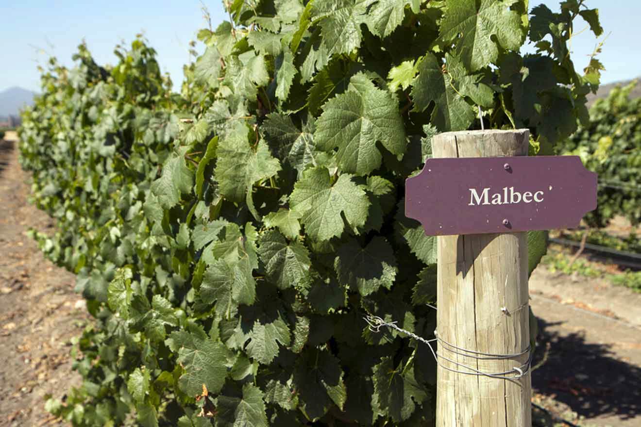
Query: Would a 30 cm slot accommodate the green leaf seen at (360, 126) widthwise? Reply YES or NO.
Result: YES
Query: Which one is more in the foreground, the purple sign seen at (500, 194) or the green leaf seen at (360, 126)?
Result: The purple sign
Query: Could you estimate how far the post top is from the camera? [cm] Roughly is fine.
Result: Around 110 cm
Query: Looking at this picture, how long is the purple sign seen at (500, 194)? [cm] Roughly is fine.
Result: Around 24 cm
